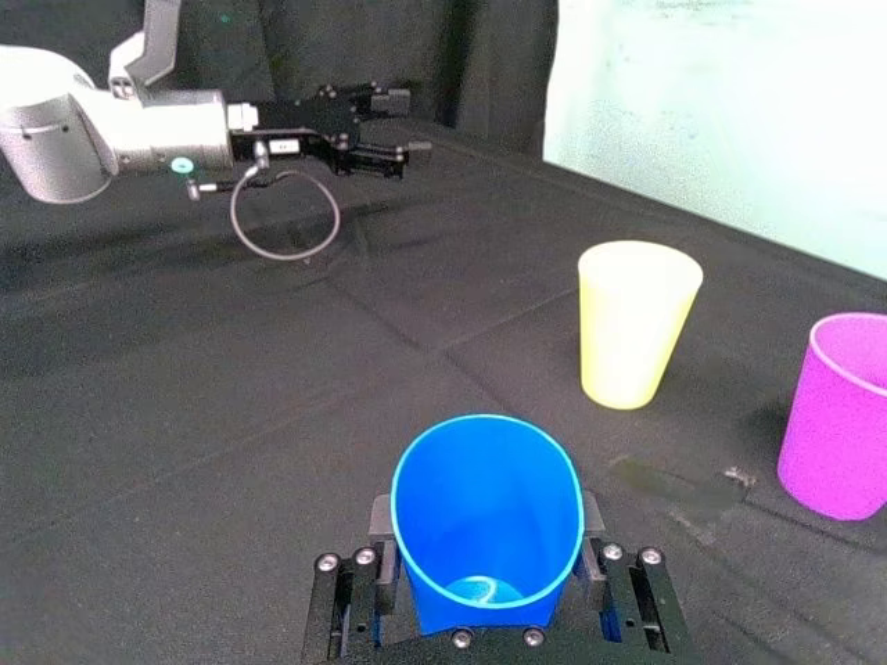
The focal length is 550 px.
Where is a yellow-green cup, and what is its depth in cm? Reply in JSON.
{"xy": [647, 312], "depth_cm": 26.9}
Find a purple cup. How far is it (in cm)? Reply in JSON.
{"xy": [833, 457], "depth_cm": 23.6}
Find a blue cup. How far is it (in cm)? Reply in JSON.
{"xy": [488, 518], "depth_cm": 19.4}
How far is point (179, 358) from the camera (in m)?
0.38
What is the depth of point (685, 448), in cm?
29.3
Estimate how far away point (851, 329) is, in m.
0.25
